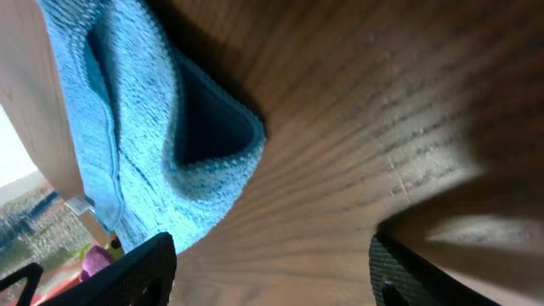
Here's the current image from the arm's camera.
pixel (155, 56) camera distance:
4.1 in
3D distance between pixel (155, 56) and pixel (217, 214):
2.8 in
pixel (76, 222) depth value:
42.6 in
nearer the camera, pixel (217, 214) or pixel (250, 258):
pixel (217, 214)
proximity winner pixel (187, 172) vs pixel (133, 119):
pixel (187, 172)
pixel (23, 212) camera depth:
40.5 in
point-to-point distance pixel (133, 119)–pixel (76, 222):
47.3 in
